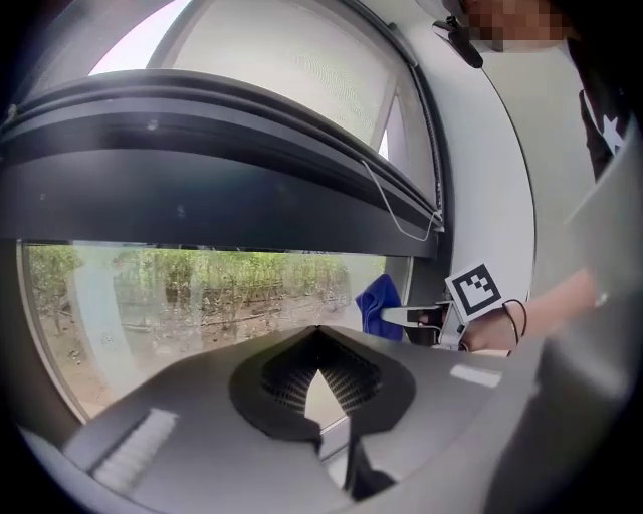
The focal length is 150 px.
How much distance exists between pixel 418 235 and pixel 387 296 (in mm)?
150

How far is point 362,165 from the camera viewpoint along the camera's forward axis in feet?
0.462

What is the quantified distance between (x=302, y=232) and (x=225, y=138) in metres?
0.092

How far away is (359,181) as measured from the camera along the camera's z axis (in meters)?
0.143

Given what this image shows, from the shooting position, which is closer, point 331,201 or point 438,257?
point 331,201

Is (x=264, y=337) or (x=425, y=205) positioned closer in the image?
(x=264, y=337)

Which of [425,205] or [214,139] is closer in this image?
[214,139]

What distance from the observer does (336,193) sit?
146mm

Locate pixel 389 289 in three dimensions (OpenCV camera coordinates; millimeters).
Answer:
(124, 62, 253)

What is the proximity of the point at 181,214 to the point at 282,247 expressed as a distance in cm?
7.6

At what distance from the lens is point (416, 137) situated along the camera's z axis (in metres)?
0.400

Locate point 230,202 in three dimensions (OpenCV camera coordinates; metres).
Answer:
(-0.061, -0.036, 0.093)

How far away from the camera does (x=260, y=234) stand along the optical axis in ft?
0.354

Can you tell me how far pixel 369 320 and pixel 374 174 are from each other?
0.236 m

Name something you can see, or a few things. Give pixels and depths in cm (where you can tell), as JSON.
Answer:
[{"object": "cloth", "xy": [376, 305], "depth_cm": 24.9}, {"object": "glass", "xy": [190, 291]}]

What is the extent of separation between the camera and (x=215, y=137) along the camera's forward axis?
0.072m

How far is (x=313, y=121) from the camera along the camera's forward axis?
11.0cm

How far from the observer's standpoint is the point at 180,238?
76 mm
